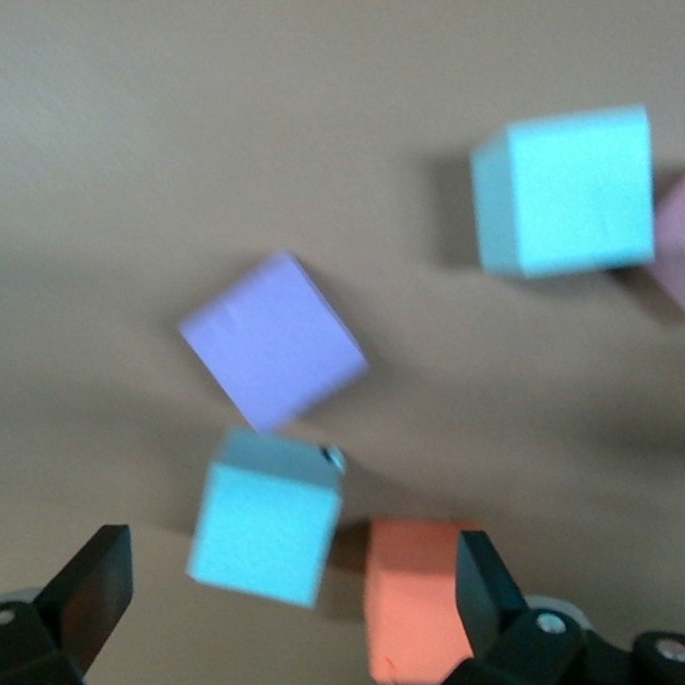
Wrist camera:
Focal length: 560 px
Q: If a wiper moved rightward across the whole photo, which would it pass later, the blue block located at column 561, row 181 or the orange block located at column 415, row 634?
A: the blue block
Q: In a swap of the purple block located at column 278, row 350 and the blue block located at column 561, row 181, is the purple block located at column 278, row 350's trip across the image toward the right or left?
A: right
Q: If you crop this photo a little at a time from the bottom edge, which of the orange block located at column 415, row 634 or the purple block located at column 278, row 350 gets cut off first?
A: the orange block
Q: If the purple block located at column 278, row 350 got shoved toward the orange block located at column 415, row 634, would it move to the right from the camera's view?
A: yes
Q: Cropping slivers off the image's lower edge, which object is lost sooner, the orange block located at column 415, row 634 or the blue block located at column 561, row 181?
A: the orange block
